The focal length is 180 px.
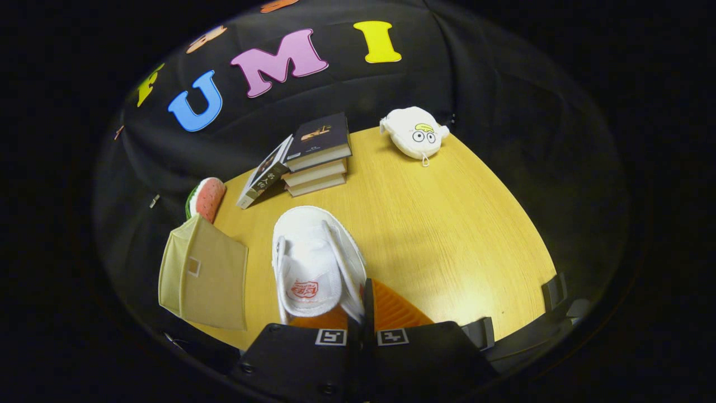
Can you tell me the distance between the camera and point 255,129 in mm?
633

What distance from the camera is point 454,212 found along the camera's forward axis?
0.33 m

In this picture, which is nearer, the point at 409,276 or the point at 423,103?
the point at 409,276

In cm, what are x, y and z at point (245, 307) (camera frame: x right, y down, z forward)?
(-27.1, 26.0, 29.6)

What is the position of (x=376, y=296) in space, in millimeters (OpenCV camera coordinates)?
(9, 69, 112)

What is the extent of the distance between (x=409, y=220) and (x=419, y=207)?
41 mm

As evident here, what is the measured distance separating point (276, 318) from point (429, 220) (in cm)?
38.0

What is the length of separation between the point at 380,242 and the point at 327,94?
0.69 metres

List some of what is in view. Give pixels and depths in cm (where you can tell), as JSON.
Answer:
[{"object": "counter", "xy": [447, 224], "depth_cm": 31.8}, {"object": "pale yellow fabric box", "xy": [204, 276]}, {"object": "plush slice", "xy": [208, 196], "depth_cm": 52.9}, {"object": "white slipper", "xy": [313, 262]}]

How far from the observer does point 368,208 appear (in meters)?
0.40

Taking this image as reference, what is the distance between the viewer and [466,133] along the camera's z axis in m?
0.80

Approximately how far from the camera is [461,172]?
391 millimetres

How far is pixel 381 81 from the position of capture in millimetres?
601

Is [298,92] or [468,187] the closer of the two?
[468,187]

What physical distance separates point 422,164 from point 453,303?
37.1 cm

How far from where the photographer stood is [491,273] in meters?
0.23

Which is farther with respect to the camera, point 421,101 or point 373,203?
point 421,101

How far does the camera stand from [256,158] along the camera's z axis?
2.428 feet
